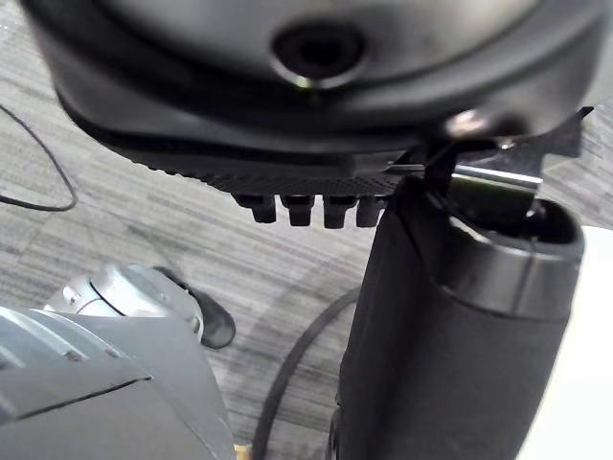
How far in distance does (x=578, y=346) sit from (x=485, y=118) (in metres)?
0.39

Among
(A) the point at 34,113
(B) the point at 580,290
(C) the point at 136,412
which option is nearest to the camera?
(C) the point at 136,412

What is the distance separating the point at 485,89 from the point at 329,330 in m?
0.60

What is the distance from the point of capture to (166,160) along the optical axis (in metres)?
0.07

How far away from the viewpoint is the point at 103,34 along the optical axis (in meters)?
0.04

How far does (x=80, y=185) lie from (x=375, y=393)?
66.0 cm

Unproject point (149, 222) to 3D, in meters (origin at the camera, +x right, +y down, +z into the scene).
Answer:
(-0.322, -0.045, 0.544)

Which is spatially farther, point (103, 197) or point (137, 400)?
point (103, 197)

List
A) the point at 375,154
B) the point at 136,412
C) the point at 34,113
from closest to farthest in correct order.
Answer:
1. the point at 375,154
2. the point at 136,412
3. the point at 34,113

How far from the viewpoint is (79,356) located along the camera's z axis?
0.12 meters

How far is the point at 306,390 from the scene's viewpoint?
1.888 ft

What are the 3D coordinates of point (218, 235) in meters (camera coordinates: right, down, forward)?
(-0.203, -0.022, 0.575)

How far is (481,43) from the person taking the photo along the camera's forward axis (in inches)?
1.61

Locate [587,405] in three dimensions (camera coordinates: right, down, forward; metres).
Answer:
(0.287, 0.170, 0.301)

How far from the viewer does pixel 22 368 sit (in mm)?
72

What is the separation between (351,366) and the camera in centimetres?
7.4

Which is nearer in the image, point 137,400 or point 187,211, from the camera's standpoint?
point 137,400

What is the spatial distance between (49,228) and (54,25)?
24.86 inches

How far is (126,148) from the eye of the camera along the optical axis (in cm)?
6.1

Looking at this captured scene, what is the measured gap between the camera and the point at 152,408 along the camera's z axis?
127 mm

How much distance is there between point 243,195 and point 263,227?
1.696 ft

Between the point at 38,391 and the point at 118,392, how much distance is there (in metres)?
0.05

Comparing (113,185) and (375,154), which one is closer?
(375,154)
